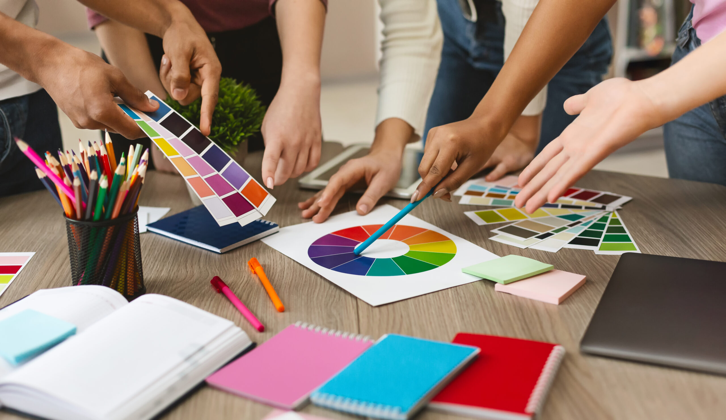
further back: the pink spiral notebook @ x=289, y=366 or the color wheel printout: color wheel printout
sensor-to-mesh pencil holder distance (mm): 630
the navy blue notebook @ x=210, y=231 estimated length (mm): 163
